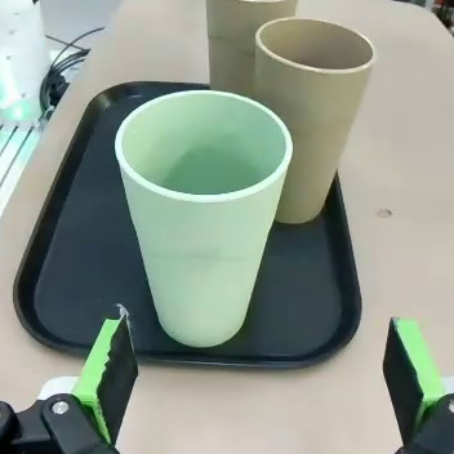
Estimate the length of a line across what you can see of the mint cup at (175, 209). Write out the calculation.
Actual span ≈ 7.6 cm
Edges: (125, 195), (267, 236)
Apparent span = √((267 - 125)² + (236 - 195)²) = 148 px
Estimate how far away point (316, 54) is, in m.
0.360
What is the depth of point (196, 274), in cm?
24.4
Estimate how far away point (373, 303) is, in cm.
35.7
